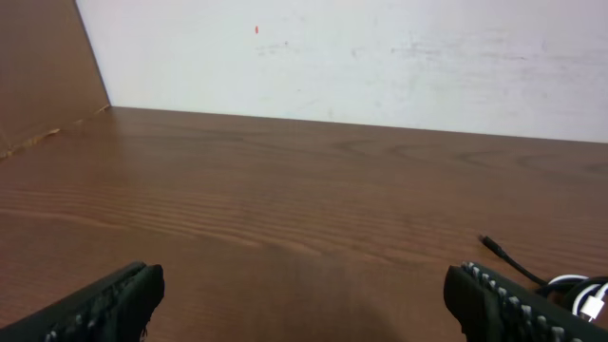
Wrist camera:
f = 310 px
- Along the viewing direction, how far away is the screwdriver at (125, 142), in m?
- I can't see the screwdriver here.
- camera distance: the point at (316, 191) less than the white wall at (380, 57)? (Y/N)
- Y.
- Is the camera more than 0.9 meters away from the point at (433, 63)? (Y/N)
- N.
